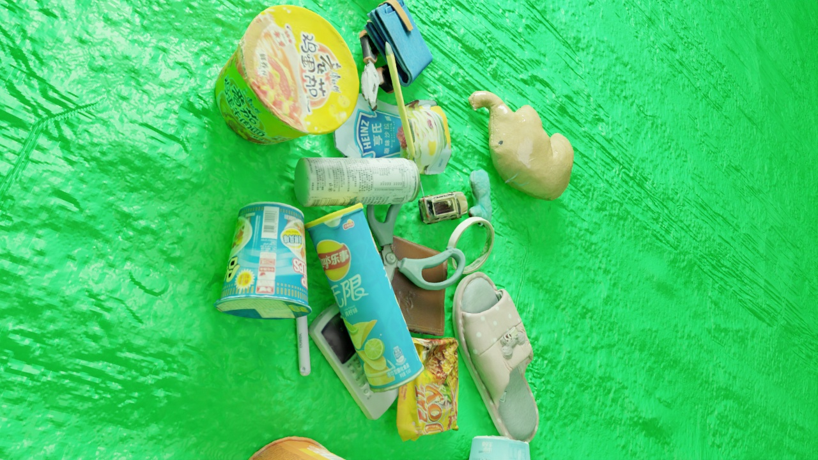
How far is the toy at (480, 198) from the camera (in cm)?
88.9
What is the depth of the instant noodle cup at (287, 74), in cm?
64.9
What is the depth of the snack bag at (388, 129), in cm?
79.5
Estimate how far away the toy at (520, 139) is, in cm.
94.8
